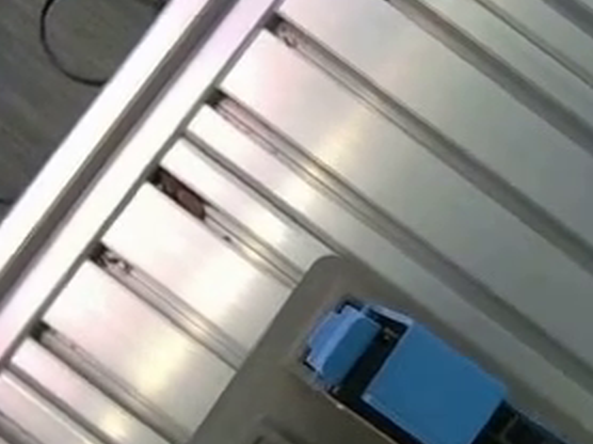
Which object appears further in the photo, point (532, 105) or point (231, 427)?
point (532, 105)

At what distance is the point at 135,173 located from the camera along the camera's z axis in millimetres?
356

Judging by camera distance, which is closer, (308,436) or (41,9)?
(308,436)

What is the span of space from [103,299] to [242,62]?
113mm

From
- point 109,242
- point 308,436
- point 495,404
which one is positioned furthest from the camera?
point 109,242

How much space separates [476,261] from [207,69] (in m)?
0.14

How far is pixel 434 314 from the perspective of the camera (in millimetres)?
343

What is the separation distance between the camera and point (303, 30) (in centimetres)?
36.1

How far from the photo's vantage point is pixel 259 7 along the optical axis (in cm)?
36.2

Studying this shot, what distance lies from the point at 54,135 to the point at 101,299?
92.0cm

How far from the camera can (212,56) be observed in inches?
14.20

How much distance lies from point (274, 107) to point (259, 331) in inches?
3.66

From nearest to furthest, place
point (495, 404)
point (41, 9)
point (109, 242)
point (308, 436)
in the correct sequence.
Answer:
point (495, 404) < point (308, 436) < point (109, 242) < point (41, 9)

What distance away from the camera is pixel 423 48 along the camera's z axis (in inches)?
14.11

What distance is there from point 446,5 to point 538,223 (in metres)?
0.10

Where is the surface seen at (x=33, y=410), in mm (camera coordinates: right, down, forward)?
(-108, 78, 346)

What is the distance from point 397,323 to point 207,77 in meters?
0.20

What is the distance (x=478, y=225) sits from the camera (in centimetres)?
34.8

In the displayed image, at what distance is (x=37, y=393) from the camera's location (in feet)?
1.14

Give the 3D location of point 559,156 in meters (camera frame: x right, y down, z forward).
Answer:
(0.110, -0.027, 0.351)

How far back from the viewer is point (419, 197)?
13.82 inches

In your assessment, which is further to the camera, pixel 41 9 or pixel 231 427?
pixel 41 9

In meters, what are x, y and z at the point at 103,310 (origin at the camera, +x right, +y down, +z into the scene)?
(-0.079, 0.037, 0.350)
